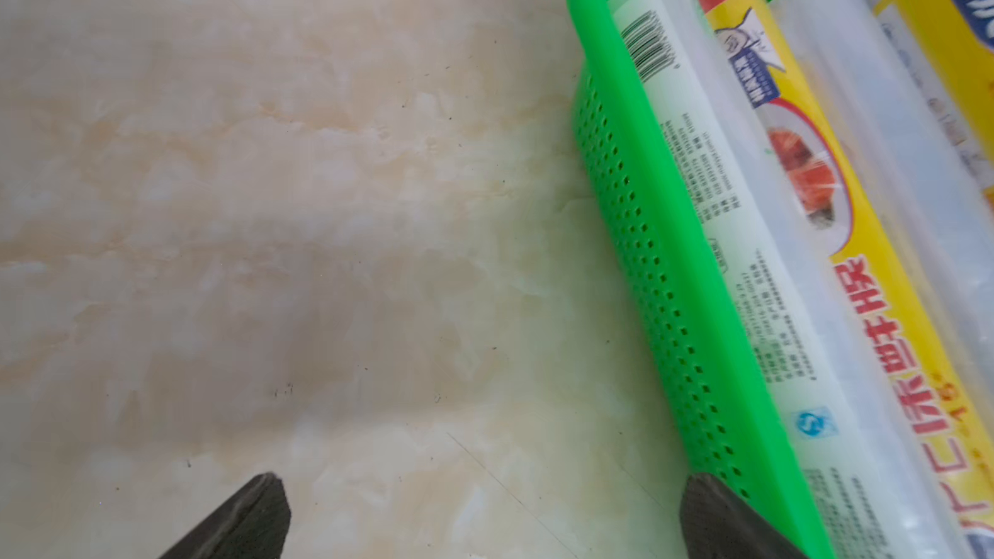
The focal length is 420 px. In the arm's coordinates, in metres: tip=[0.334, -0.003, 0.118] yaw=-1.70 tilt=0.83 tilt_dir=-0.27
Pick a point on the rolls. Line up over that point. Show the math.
Rolls: at (799, 264)
Spot straight below the gripper: (445, 464)
Offset right in the image ≈ 0.117 m
Offset up in the image ≈ 0.064 m
Image right, in the arm's axes = (cos(yaw), sin(yaw)) = (cos(-1.70), sin(-1.70)) = (-0.129, -0.992)
Image up, in the arm's axes = (-sin(yaw), cos(yaw)) = (0.992, -0.129)
Move = offset right × image right + offset up × image up = 0.117 × (-0.129, -0.992) + 0.064 × (0.992, -0.129) = (0.048, -0.124) m
Target = tip + move = (0.334, -0.003) + (0.048, -0.124) = (0.382, -0.127) m
Distance to move = √(0.048² + (-0.124)²) = 0.133 m
Lined up already (within 0.02 m)? 0.133 ≥ 0.02, so no
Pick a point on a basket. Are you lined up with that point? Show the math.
Basket: at (629, 239)
Spot straight below the gripper: (445, 464)
Offset right in the image ≈ 0.082 m
Offset up in the image ≈ 0.091 m
Image right, in the arm's axes = (cos(yaw), sin(yaw)) = (cos(-1.70), sin(-1.70)) = (-0.129, -0.992)
Image up, in the arm's axes = (-sin(yaw), cos(yaw)) = (0.992, -0.129)
Move = offset right × image right + offset up × image up = 0.082 × (-0.129, -0.992) + 0.091 × (0.992, -0.129) = (0.080, -0.093) m
Target = tip + move = (0.334, -0.003) + (0.080, -0.093) = (0.414, -0.096) m
Distance to move = √(0.080² + (-0.093)²) = 0.123 m
Lined up (within 0.02 m)? 0.123 ≥ 0.02, so no
